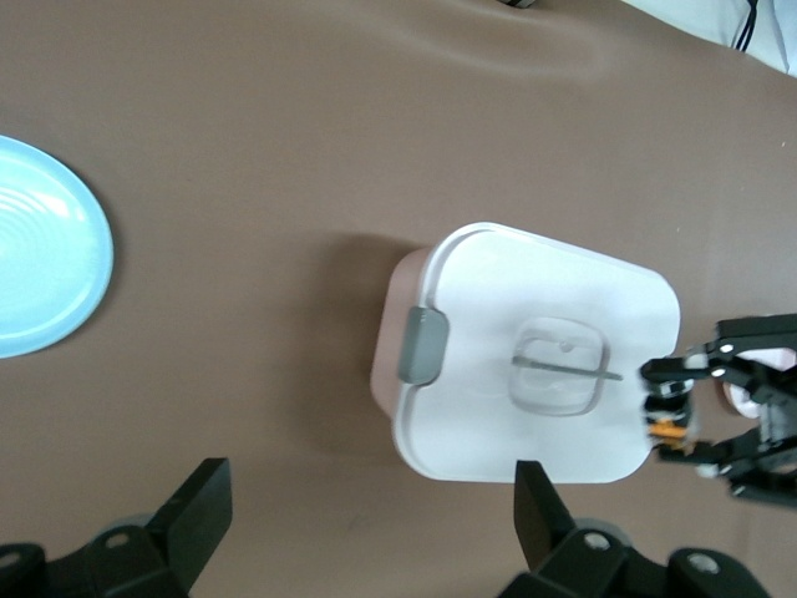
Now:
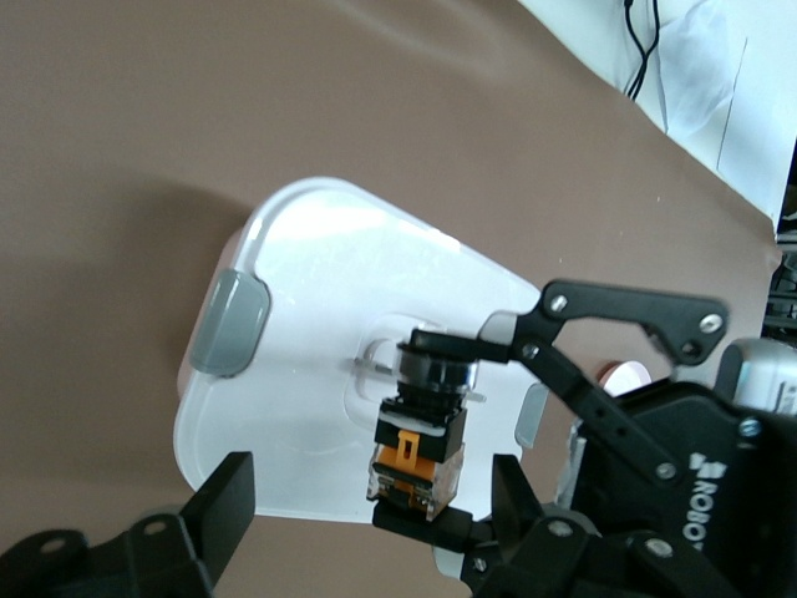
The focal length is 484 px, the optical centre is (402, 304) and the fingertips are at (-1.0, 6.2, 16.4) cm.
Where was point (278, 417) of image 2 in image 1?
[463, 409]
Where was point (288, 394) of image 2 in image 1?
[467, 391]
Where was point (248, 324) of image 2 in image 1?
[436, 346]
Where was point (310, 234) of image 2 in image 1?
[471, 270]
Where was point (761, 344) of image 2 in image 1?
out of view
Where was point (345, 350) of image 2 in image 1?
[504, 352]
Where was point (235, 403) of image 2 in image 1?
[433, 402]
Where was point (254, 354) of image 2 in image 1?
[442, 366]
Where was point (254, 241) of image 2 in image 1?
[431, 283]
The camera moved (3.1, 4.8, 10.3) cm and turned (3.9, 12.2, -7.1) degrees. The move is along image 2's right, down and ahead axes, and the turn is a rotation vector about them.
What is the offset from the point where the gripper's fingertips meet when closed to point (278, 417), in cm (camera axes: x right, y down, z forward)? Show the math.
Same point in image 1: (463, 409)
Lens distortion: small
Without the rotation = (463, 409) rotated by (-3.9, -12.2, 7.1) degrees = (344, 444)
Shift in x = 344 - 278 = 66 px
Pixels from centre = 344 - 402 = -58 px
Depth = (focal length * move right - pixels from centre * move ahead) / shift = (484 * 3.1 - (-58) * 10.3) / 66 = (1500.4 - (-597.4)) / 66 = 2097.8 / 66 = 31.8 cm
Right of the camera = (x - centre x) * depth / focal length = (278 - 402) * 31.8 / 484 = -8.1 cm
Down from the camera = (y - centre y) * depth / focal length = (417 - 304) * 31.8 / 484 = 7.4 cm
Offset = (right, down, depth) - fingertips = (-8.1, 7.4, 31.8) - (-1.0, 6.2, 16.4) = (-7.1, 1.2, 15.4) cm
If I closed now, would that point be between the fingertips? no
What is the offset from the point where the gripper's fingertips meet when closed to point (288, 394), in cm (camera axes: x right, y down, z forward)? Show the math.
Same point in image 1: (467, 391)
Lens distortion: small
Without the rotation = (467, 391) rotated by (-3.9, -12.2, 7.1) degrees = (350, 426)
Shift in x = 350 - 288 = 62 px
Pixels from centre = 350 - 402 = -52 px
Depth = (focal length * move right - pixels from centre * move ahead) / shift = (484 * 3.1 - (-52) * 10.3) / 62 = (1500.4 - (-535.6)) / 62 = 2036 / 62 = 32.8 cm
Right of the camera = (x - centre x) * depth / focal length = (288 - 402) * 32.8 / 484 = -7.7 cm
Down from the camera = (y - centre y) * depth / focal length = (394 - 304) * 32.8 / 484 = 6.1 cm
Offset = (right, down, depth) - fingertips = (-7.7, 6.1, 32.8) - (-1.0, 6.2, 16.4) = (-6.7, -0.1, 16.4) cm
If I closed now, would that point be between the fingertips? no
